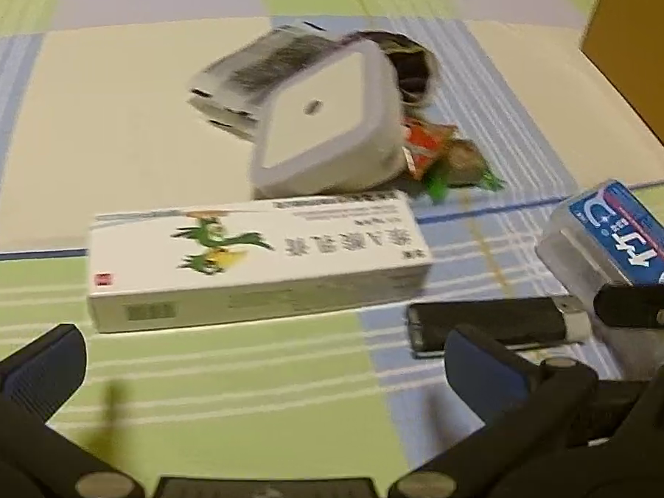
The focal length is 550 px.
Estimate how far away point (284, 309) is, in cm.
20.1
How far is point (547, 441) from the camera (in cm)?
7.1
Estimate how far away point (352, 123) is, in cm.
20.2
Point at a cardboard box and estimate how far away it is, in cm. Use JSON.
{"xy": [290, 255], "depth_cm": 19.6}
